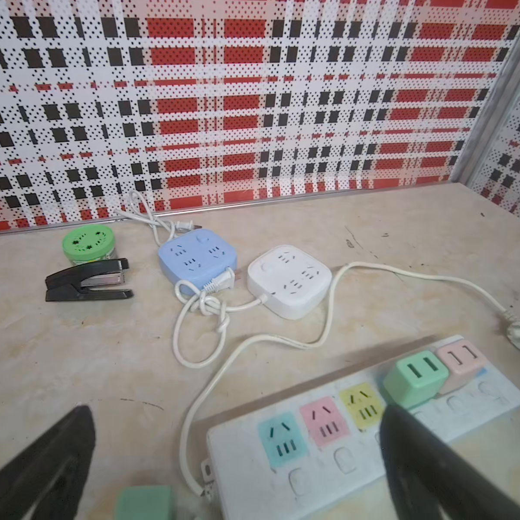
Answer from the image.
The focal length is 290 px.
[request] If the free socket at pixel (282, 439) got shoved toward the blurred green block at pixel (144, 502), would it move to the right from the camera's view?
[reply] no
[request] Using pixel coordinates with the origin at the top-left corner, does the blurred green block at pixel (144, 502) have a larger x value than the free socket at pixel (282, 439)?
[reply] no
